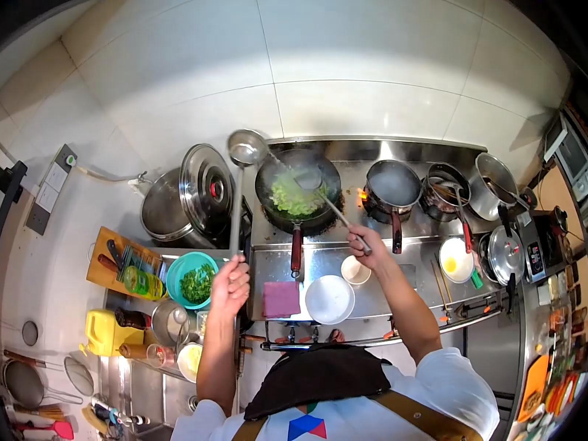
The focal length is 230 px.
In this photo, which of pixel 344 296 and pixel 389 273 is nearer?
pixel 389 273

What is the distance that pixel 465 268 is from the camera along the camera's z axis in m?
0.729

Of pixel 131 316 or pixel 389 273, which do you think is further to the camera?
pixel 131 316

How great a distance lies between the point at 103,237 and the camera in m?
0.637

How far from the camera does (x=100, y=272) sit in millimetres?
595

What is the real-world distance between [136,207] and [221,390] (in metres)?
1.010

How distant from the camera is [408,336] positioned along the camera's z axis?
1.322 ft

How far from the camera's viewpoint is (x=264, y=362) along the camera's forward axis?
138.7cm

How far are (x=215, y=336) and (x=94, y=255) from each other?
0.610m

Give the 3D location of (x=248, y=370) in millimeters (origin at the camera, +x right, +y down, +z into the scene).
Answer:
(-321, 1127, 1394)

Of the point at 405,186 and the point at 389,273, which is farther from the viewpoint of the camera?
the point at 405,186

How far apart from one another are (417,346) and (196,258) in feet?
2.610

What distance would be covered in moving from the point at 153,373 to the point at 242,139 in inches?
49.25

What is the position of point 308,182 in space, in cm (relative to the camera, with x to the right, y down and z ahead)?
(5.5, -14.3, 85.3)

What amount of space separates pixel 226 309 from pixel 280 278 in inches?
18.13

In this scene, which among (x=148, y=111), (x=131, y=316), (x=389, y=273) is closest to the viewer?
(x=389, y=273)

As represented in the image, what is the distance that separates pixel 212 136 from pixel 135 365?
3.887ft

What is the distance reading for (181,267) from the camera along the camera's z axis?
0.784 meters

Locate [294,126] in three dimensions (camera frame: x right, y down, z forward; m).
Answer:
(0.004, -0.400, 0.907)

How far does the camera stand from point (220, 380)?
14.87 inches

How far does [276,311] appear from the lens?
0.788m

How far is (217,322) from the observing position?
41.6cm

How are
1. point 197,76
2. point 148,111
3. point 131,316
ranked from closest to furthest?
1. point 131,316
2. point 197,76
3. point 148,111
